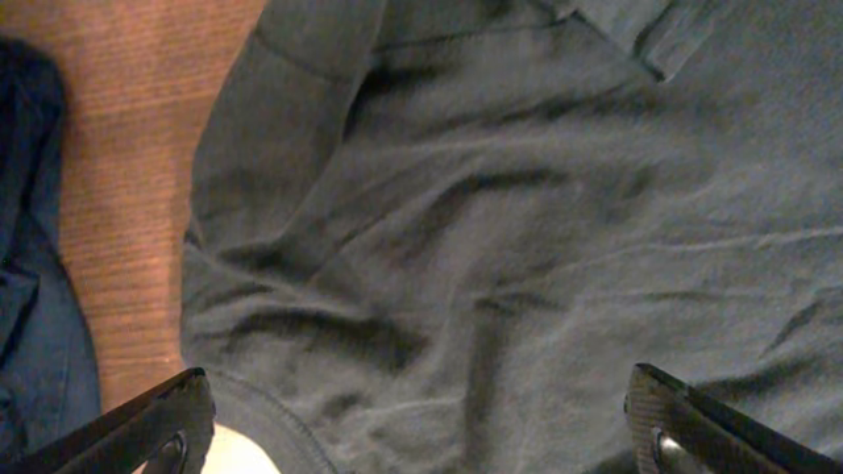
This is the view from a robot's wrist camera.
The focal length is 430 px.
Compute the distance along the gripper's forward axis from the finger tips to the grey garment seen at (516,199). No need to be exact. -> 3 in
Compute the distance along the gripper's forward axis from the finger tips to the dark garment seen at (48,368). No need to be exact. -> 2 in
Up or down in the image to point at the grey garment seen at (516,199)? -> Up
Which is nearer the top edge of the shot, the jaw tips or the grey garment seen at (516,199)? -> The grey garment seen at (516,199)
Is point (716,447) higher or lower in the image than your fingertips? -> Lower
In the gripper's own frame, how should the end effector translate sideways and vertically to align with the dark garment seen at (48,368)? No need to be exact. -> Left 6 in, down 2 in
